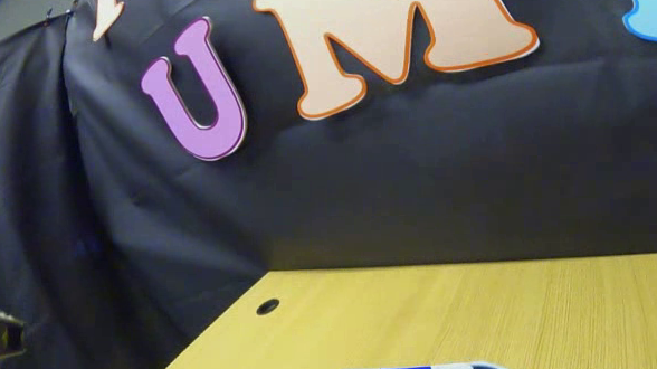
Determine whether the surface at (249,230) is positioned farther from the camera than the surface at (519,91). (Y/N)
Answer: Y.
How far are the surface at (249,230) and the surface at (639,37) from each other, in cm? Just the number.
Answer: 78.9
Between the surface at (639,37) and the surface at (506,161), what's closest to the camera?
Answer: surface at (639,37)
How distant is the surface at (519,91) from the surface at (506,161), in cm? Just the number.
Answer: 11.4
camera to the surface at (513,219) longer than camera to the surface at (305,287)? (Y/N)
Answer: N.
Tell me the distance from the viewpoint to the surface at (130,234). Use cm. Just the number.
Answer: 98.8
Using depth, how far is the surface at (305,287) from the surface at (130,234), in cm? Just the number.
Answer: 64.4
